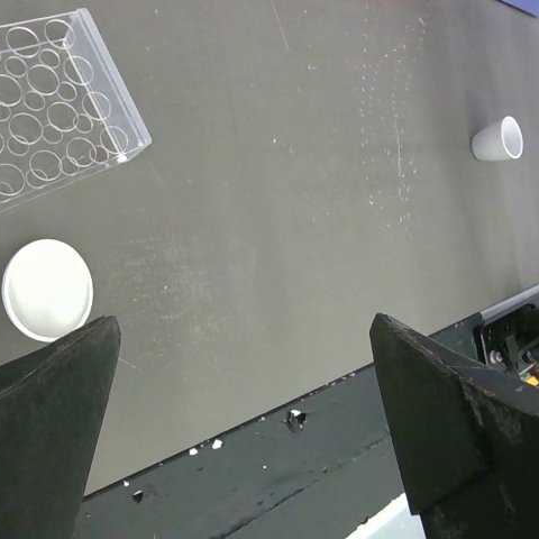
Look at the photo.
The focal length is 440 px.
If they were exactly equal in size, which would fill less of the frame: the small white cup at (498,143) or the white round cup at (46,280)?

The small white cup

To line the white round cup at (46,280) up horizontally with the small white cup at (498,143) in the image, which way should it not slide, left or right?

Left

A caption banner slides in from one edge of the photo. From which edge, bottom or top, must it come to cover the white round cup at (46,280) before the small white cup at (498,143)?

Bottom

If the camera photo were rotated 180 degrees, which side of the white round cup at (46,280) would the small white cup at (498,143) appear on: right or left?

Left

